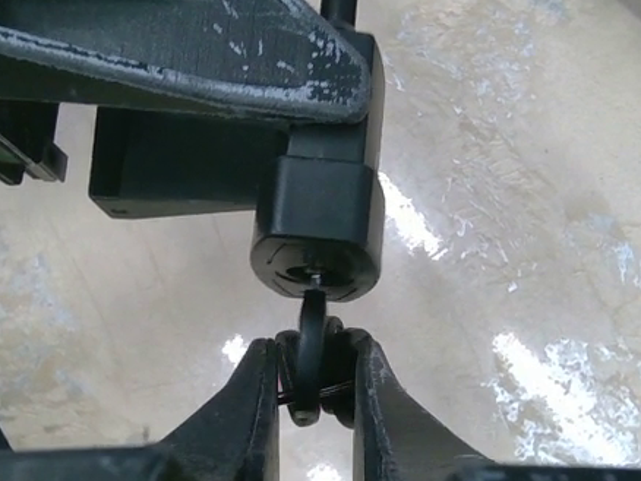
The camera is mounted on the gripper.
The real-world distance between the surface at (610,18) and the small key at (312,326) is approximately 28.6 centimeters.
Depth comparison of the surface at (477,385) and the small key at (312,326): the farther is the surface at (477,385).
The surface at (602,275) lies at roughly 29.1 centimeters from the camera.
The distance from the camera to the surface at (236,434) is 8.3 centimeters.
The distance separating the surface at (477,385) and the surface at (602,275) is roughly 8.5 centimeters.
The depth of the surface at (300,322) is 13.3 centimeters.
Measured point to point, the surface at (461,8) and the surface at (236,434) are 32.1 centimeters apart.
